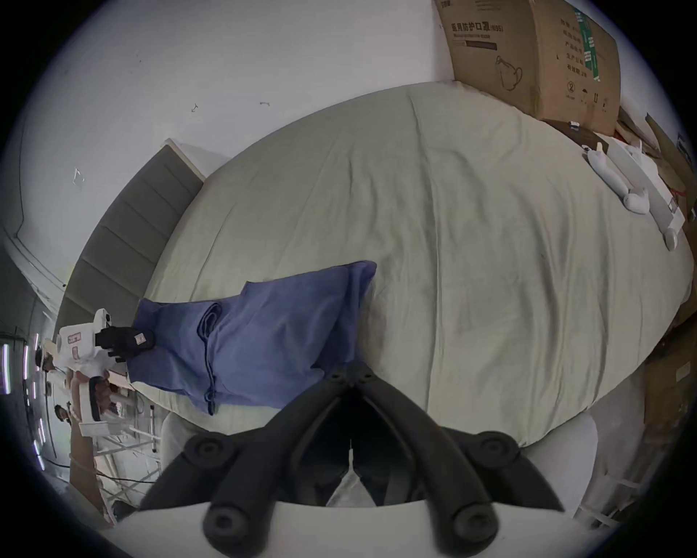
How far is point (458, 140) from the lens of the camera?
1.010ft

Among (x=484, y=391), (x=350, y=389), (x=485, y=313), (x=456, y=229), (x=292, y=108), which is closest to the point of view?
(x=350, y=389)

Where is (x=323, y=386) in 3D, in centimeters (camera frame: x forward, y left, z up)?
(8.2, 1.1, -4.7)

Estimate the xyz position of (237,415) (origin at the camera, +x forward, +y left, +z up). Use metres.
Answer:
(0.207, 0.145, -0.179)

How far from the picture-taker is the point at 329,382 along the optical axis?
0.085 m

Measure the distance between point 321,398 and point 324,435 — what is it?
0.015m

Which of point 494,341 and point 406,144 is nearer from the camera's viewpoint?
point 494,341

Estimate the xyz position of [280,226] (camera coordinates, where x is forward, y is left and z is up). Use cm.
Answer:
(34.8, 12.2, 9.5)

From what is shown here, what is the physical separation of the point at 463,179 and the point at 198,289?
53.5 cm

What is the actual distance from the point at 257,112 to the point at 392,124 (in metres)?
0.773

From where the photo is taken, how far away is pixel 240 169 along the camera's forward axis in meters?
0.671

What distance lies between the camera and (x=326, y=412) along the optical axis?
6.6 cm

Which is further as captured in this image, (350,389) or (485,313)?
(485,313)

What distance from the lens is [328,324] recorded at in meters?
0.204

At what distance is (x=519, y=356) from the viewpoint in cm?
14.0

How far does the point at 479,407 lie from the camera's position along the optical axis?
5.32 inches

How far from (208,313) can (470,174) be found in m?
0.465

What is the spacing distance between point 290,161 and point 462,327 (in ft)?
1.817

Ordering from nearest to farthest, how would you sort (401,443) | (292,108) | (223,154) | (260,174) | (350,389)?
(401,443)
(350,389)
(260,174)
(292,108)
(223,154)

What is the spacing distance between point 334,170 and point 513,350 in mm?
411

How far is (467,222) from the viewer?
223 millimetres

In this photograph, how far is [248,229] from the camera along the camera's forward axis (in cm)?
38.9

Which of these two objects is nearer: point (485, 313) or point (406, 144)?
point (485, 313)
